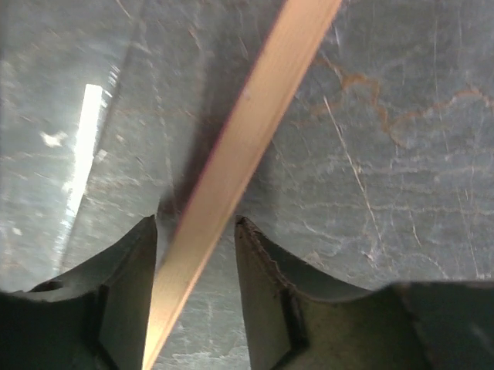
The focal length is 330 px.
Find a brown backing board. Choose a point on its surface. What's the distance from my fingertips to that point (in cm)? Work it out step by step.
Where the fingertips would meet: at (195, 223), depth ≈ 15.0 cm
Brown backing board: at (306, 15), depth ≈ 13.2 cm
Forward = object depth - fingertip depth = 13.2 - 15.0 = -1.8 cm
Right of the fingertips ≈ 4.4 cm
Down from the fingertips ≈ -8.5 cm
Straight-line distance = √(forward² + right² + down²) = √((-1.8)² + 4.4² + (-8.5)²) = 9.7 cm
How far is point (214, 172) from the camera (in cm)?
15.1
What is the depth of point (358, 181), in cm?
15.1
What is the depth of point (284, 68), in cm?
13.9
